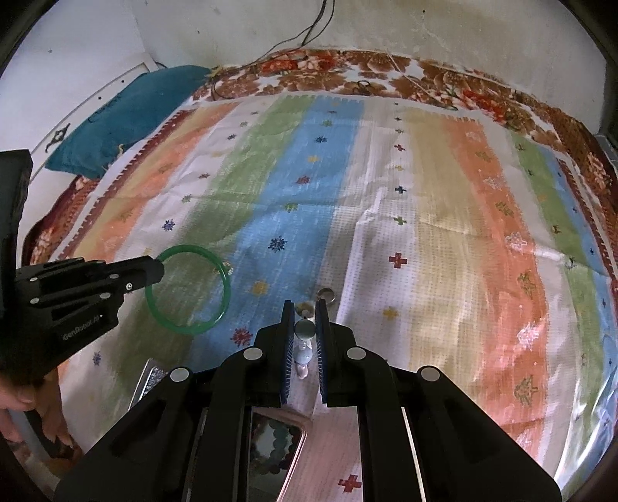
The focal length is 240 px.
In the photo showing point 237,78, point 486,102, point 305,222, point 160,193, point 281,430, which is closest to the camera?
point 281,430

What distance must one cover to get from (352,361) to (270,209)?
0.267m

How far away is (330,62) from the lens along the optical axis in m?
0.614

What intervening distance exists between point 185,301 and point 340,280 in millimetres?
180

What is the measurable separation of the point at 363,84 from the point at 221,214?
1.784 feet

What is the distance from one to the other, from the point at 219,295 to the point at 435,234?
10.40 inches

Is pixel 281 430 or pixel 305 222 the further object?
pixel 305 222

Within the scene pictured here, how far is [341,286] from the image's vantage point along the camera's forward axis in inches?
9.43

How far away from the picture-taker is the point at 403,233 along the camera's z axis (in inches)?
10.39

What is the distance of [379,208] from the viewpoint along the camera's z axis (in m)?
0.287

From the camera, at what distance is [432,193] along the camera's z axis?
0.970 feet

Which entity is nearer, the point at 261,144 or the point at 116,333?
the point at 116,333

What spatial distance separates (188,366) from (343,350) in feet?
0.677

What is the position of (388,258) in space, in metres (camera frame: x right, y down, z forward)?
(0.088, 0.006, 0.249)

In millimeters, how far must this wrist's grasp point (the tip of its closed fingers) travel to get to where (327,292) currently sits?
109

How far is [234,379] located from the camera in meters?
0.063

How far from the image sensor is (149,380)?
14.7cm

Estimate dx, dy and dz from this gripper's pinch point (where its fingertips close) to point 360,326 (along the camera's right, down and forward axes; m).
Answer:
(0.048, 0.034, 0.086)

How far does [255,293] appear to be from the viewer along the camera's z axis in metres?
0.251

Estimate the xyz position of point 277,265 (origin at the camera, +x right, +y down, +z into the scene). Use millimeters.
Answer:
(-35, 14, 267)

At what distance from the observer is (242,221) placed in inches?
12.20

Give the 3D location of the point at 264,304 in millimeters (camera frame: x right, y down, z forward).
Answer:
(-47, 55, 242)

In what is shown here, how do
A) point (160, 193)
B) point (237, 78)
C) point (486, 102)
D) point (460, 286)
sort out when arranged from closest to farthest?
1. point (460, 286)
2. point (160, 193)
3. point (486, 102)
4. point (237, 78)

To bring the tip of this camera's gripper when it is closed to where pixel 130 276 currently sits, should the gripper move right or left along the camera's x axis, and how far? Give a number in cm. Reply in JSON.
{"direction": "left", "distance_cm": 12.0}

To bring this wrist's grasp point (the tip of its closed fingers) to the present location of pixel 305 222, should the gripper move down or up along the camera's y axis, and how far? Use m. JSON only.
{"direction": "up", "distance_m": 0.073}

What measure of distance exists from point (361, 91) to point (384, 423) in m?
0.682

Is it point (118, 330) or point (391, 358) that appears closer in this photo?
point (391, 358)
